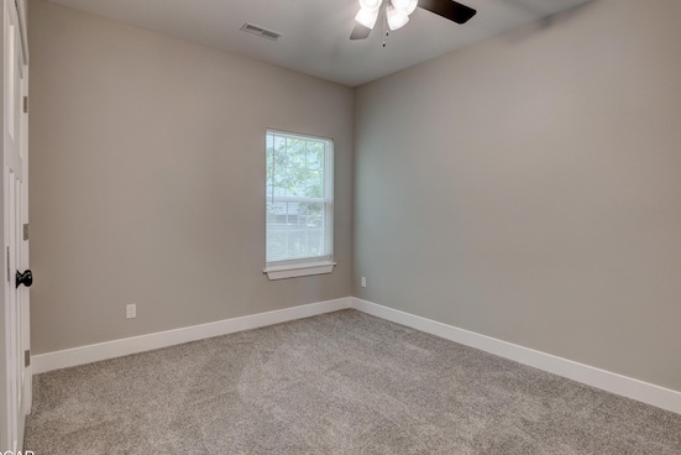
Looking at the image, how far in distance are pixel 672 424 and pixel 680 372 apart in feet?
1.06

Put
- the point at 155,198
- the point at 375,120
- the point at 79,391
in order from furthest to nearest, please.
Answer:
the point at 375,120
the point at 155,198
the point at 79,391

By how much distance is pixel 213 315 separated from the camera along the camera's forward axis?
3.54 meters

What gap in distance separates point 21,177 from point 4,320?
1.42 metres

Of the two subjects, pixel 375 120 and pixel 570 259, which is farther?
pixel 375 120

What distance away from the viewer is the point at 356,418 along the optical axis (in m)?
2.23

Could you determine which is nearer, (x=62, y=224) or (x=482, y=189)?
(x=62, y=224)

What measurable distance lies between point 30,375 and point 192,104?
2.34 meters

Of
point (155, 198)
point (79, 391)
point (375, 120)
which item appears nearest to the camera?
point (79, 391)

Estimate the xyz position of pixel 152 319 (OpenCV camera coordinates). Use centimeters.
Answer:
(-162, 79, 321)

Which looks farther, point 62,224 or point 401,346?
point 401,346

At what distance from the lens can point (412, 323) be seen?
3.90 m

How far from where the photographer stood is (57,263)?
2.77 metres

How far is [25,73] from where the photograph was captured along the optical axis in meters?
2.33

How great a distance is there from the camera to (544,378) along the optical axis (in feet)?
9.15

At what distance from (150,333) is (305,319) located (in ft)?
5.06

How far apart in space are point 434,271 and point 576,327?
1267 millimetres

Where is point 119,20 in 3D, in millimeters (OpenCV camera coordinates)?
(-1777, -1665, 2928)

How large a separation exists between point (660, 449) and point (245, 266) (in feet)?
10.6

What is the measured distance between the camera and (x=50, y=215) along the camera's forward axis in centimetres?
273

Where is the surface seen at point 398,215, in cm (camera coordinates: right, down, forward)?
(63, -13, 403)

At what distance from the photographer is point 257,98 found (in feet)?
12.2

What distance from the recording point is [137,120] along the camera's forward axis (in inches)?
120
